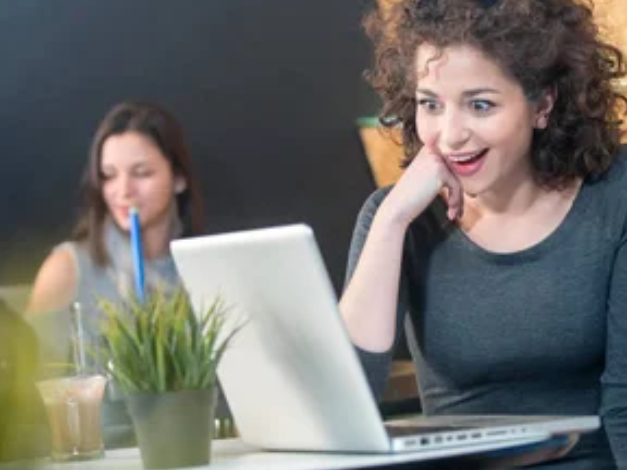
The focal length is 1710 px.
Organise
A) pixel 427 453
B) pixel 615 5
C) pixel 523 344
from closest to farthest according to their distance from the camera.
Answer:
1. pixel 427 453
2. pixel 523 344
3. pixel 615 5

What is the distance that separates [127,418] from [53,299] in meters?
1.75

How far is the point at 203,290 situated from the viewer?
7.03 ft

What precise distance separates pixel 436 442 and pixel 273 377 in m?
0.26

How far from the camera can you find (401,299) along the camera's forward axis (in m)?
2.61

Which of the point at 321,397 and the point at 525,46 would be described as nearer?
the point at 321,397

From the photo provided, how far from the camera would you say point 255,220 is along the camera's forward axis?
5312 millimetres

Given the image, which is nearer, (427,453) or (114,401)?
(427,453)

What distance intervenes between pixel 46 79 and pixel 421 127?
2.58 meters

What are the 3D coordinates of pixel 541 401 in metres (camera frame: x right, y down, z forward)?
(0.33, 0.24, 2.46)

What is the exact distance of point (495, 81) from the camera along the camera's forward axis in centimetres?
258

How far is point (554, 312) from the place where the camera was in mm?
2454

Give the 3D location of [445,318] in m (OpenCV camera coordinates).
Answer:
(0.19, 0.12, 2.53)

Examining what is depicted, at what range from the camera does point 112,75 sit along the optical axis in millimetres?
5106

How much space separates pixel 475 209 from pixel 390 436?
691 mm

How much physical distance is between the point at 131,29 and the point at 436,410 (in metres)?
2.82

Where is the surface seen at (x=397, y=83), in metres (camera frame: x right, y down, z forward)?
(0.14, -0.25, 2.79)

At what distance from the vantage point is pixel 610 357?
242cm

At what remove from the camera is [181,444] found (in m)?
1.99

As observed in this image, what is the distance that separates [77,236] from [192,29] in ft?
3.52

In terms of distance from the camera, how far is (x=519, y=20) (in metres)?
2.60

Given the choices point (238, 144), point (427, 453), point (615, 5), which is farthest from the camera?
point (238, 144)
